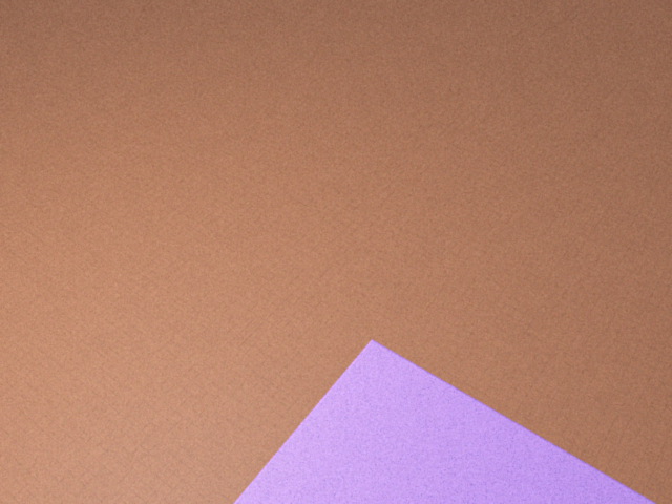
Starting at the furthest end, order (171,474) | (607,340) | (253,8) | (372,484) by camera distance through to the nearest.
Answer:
(253,8)
(607,340)
(171,474)
(372,484)

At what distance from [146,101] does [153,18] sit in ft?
1.802

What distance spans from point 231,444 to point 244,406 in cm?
8.2

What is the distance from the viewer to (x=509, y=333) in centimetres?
138.5

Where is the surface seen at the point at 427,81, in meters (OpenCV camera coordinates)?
(0.292, -0.542, 2.055)

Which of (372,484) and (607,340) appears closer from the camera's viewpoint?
(372,484)

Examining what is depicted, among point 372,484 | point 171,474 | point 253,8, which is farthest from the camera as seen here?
point 253,8

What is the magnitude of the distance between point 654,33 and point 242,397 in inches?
73.77

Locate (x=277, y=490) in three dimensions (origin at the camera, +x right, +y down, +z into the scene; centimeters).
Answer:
(-4.6, 18.9, 51.3)

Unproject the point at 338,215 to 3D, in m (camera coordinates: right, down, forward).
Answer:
(0.007, -0.093, 1.652)

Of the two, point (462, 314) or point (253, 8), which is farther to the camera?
point (253, 8)

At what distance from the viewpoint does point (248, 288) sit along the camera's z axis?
4.918 feet

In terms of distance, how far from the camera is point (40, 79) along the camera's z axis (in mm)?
2152

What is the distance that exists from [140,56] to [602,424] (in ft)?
6.046

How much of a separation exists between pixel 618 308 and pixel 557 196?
368mm

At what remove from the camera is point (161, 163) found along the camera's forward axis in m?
1.825

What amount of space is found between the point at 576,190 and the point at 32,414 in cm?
138.3

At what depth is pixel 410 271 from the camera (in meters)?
1.515

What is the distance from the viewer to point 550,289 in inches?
57.59

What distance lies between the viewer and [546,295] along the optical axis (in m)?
1.451

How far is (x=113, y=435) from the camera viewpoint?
125.8 centimetres

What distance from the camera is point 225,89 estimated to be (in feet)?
6.780
